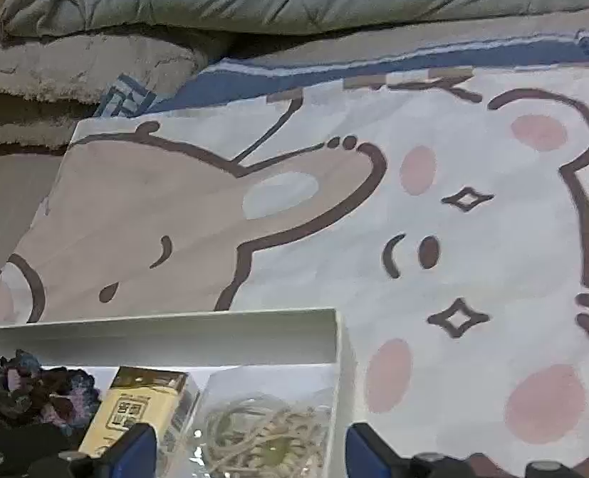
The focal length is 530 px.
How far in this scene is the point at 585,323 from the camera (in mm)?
272

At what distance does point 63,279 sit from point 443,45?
45.1cm

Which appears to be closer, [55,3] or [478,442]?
[478,442]

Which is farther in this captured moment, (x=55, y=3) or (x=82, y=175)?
(x=55, y=3)

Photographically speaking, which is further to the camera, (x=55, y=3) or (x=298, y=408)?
(x=55, y=3)

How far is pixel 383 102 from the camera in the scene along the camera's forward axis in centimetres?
45.7

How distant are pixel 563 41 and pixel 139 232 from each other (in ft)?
1.529

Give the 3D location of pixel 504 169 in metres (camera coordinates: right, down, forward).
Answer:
(0.155, -0.054, 0.371)

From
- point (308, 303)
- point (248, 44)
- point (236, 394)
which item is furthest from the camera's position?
point (248, 44)

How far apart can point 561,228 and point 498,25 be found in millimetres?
340

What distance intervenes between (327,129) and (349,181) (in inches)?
2.83

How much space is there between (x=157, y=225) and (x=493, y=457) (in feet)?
1.118

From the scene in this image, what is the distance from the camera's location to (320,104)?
1.597ft

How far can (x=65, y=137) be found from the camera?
2.125 ft

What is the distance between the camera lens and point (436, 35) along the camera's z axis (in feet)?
1.872

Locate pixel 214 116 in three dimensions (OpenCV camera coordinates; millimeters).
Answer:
(-78, -124, 521)

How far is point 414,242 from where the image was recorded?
0.353 m

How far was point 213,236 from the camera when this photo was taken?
0.434 metres

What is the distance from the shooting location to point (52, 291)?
44.1 cm

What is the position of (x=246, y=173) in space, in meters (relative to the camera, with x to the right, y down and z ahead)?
(-0.042, -0.059, 0.472)

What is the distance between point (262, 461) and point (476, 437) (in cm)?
11.1

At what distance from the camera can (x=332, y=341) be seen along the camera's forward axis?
29.8cm

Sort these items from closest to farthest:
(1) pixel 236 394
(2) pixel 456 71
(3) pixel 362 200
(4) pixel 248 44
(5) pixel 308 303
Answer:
1. (1) pixel 236 394
2. (5) pixel 308 303
3. (3) pixel 362 200
4. (2) pixel 456 71
5. (4) pixel 248 44
